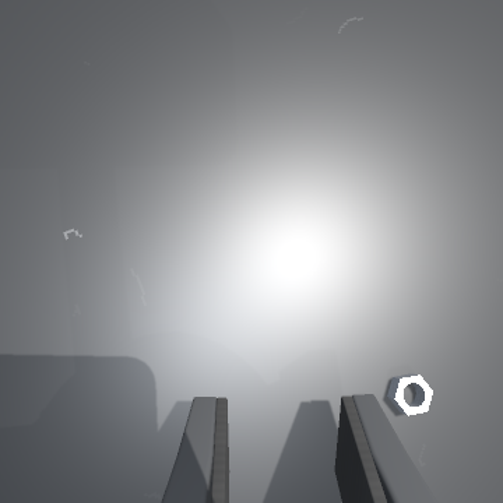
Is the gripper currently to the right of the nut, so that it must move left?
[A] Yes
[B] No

[B]

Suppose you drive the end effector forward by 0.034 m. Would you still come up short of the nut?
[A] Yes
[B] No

[B]

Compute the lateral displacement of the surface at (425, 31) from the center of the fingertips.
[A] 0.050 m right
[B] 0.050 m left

[A]

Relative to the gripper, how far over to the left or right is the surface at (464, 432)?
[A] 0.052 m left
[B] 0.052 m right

[B]

